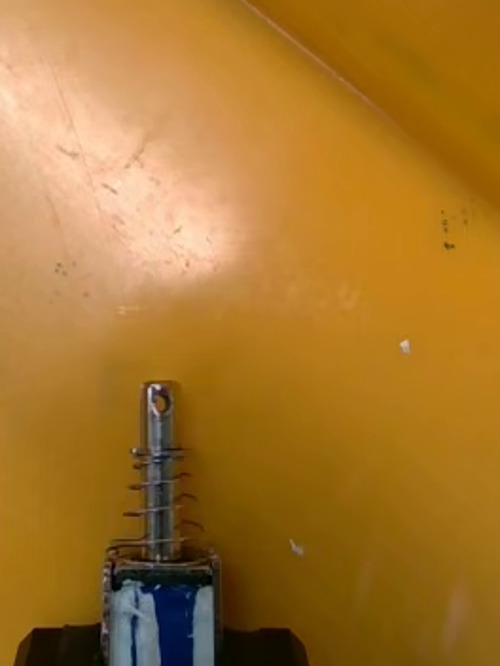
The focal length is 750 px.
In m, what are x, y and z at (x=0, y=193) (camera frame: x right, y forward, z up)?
(-0.038, 0.109, 0.021)

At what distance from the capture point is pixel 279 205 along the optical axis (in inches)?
4.49

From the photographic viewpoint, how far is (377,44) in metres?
0.105

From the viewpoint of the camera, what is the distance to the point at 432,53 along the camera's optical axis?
0.099 meters

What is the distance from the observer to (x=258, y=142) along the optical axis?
4.51 inches

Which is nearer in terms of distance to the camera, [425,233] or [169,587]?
[169,587]

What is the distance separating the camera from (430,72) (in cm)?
10.3

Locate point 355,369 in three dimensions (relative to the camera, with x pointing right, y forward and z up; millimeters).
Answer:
(15, 114, -5)

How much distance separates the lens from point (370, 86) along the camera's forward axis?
11.4 cm

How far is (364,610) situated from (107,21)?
0.097 metres

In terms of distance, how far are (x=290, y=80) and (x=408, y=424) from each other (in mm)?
56

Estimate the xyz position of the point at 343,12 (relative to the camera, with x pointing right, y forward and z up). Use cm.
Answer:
(1.3, 10.3, 4.5)

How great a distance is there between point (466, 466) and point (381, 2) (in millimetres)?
66

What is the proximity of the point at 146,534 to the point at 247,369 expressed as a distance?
0.091 feet

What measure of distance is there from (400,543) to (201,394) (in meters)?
0.036

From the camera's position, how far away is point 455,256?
0.117 metres

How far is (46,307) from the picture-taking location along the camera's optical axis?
109 mm

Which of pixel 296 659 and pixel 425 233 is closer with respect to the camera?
pixel 296 659

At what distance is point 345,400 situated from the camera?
0.371 feet
